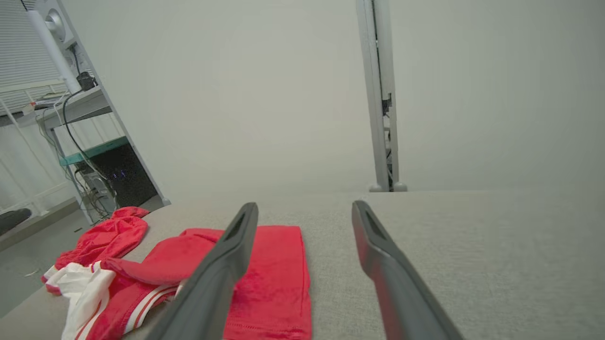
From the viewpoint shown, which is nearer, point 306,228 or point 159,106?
point 306,228

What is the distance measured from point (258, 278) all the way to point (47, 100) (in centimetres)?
175.3

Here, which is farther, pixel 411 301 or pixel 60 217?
pixel 60 217

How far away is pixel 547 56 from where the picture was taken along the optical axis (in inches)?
18.13

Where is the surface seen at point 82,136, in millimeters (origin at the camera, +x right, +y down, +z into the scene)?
(-2221, -527, 2287)

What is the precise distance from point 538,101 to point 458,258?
51.6 centimetres

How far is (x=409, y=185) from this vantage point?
70.4 centimetres

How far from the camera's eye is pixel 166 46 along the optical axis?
0.732 metres

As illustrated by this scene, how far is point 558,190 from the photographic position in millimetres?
334

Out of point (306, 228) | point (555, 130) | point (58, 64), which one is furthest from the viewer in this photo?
point (58, 64)

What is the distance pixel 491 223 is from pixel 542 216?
65 millimetres

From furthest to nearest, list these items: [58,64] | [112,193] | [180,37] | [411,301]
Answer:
1. [112,193]
2. [58,64]
3. [180,37]
4. [411,301]

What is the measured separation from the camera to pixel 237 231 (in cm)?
8.9

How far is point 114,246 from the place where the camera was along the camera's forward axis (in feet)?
1.438

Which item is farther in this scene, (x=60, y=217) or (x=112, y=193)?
(x=60, y=217)

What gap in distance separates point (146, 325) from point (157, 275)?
0.064m

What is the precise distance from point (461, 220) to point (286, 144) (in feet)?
1.816

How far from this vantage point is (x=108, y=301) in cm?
31.3

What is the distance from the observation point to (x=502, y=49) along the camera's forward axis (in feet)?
1.589

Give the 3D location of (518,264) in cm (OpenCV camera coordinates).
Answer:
(22.5, 7.9, 23.3)

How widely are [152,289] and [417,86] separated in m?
0.674

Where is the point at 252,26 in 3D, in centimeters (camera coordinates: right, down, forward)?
(-13.4, -44.0, 62.7)

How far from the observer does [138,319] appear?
26.8 centimetres
